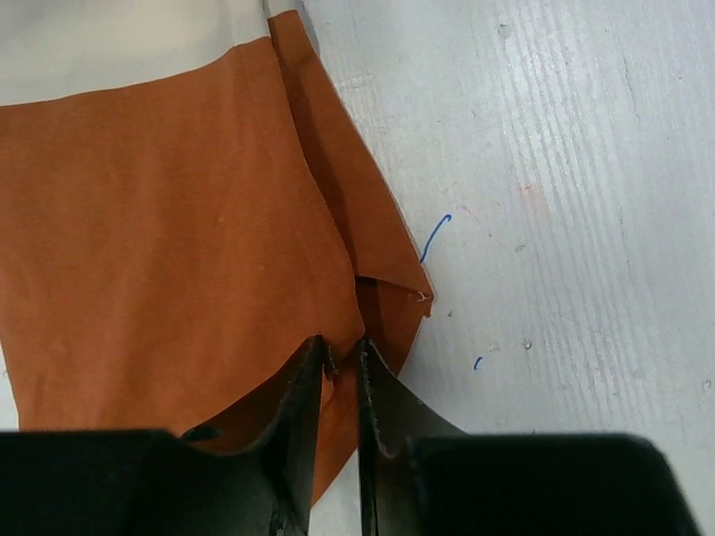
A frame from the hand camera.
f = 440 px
Looking through the camera, point 458,78 is about 14.2 cm away.
Looking through the camera, point 359,356 is about 12.4 cm away.
Looking through the camera, point 36,342 is about 17.8 cm away.
Looking through the camera, point 499,107 is about 14.0 cm away.
Looking through the camera, point 390,426 is about 7.6 cm away.
Looking through the camera, point 216,58 is about 15.6 cm away.
The estimated depth of point 441,88 from the camera is 14.3 cm.
The 3D distance between point 441,88 and point 499,107 comes to 2.0 cm.
